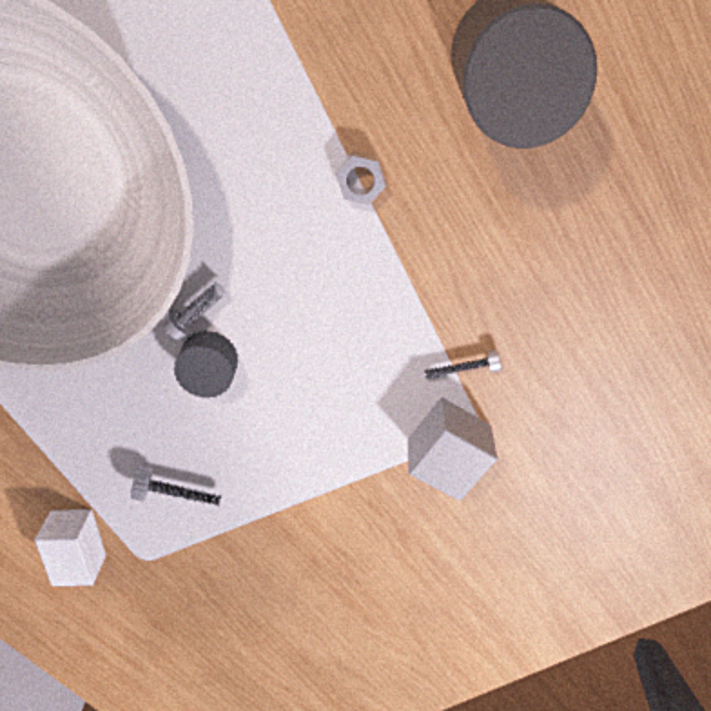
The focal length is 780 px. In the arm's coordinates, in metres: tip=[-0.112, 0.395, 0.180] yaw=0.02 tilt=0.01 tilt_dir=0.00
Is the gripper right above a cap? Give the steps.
Cap: at (205, 365)
Spot straight below the gripper: (361, 177)
Error right in the image ≈ -0.076 m
Error up in the image ≈ -0.089 m
Image right, in the arm's axes = (cos(yaw), sin(yaw)) = (cos(0.02), sin(0.02)) = (1.000, 0.020)
Image up, in the arm's axes = (-sin(yaw), cos(yaw)) = (-0.020, 1.000)
Move = error right × image right + error up × image up = -0.076 × (1.000, 0.020) + (-0.089) × (-0.020, 1.000) = (-0.074, -0.091) m
New position = tip + move = (-0.112, 0.395) + (-0.074, -0.091) = (-0.186, 0.304) m
Length of the move = √((-0.074)² + (-0.091)²) = 0.117 m
Lined up (within 0.02 m)? 0.117 ≥ 0.02, so no
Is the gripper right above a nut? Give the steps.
Nut: at (360, 193)
Spot straight below the gripper: (361, 177)
Error right in the image ≈ 0.000 m
Error up in the image ≈ -0.005 m
Image right, in the arm's axes = (cos(yaw), sin(yaw)) = (cos(0.02), sin(0.02)) = (1.000, 0.020)
Image up, in the arm's axes = (-sin(yaw), cos(yaw)) = (-0.020, 1.000)
Move = error right × image right + error up × image up = 0.000 × (1.000, 0.020) + (-0.005) × (-0.020, 1.000) = (0.000, -0.005) m
New position = tip + move = (-0.112, 0.395) + (0.000, -0.005) = (-0.112, 0.390) m
Length of the move = √(0.000² + (-0.005)²) = 0.005 m
Lined up (within 0.02 m)? 0.005 < 0.02, so yes
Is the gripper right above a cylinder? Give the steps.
Cylinder: at (523, 69)
Spot straight below the gripper: (361, 177)
Error right in the image ≈ 0.056 m
Error up in the image ≈ 0.056 m
Image right, in the arm's axes = (cos(yaw), sin(yaw)) = (cos(0.02), sin(0.02)) = (1.000, 0.020)
Image up, in the arm's axes = (-sin(yaw), cos(yaw)) = (-0.020, 1.000)
Move = error right × image right + error up × image up = 0.056 × (1.000, 0.020) + 0.056 × (-0.020, 1.000) = (0.055, 0.057) m
New position = tip + move = (-0.112, 0.395) + (0.055, 0.057) = (-0.057, 0.452) m
Length of the move = √(0.055² + 0.057²) = 0.079 m
Lined up (within 0.02 m)? 0.079 ≥ 0.02, so no
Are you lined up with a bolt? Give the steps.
Bolt: at (191, 312)
Spot straight below the gripper: (361, 177)
Error right in the image ≈ -0.081 m
Error up in the image ≈ -0.063 m
Image right, in the arm's axes = (cos(yaw), sin(yaw)) = (cos(0.02), sin(0.02)) = (1.000, 0.020)
Image up, in the arm's axes = (-sin(yaw), cos(yaw)) = (-0.020, 1.000)
Move = error right × image right + error up × image up = -0.081 × (1.000, 0.020) + (-0.063) × (-0.020, 1.000) = (-0.080, -0.065) m
New position = tip + move = (-0.112, 0.395) + (-0.080, -0.065) = (-0.192, 0.330) m
Length of the move = √((-0.080)² + (-0.065)²) = 0.103 m
Lined up (within 0.02 m)? 0.103 ≥ 0.02, so no
